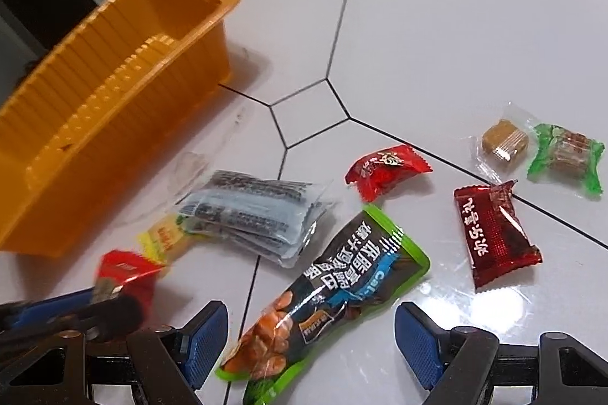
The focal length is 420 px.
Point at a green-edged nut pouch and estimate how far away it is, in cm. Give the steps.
Pixel: (329, 299)
Edges: (247, 382), (403, 233)
Span in pixels = √((403 − 247)² + (382 − 233)²) = 216 px
True span ≈ 10.0 cm
Distance = focal length × true span / span in pixels = 420 × 10.0 / 216 = 19.4 cm
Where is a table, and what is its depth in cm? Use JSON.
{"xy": [506, 11], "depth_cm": 26.5}
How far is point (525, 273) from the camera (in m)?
0.180
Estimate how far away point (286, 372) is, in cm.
18.1
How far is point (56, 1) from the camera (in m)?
2.253
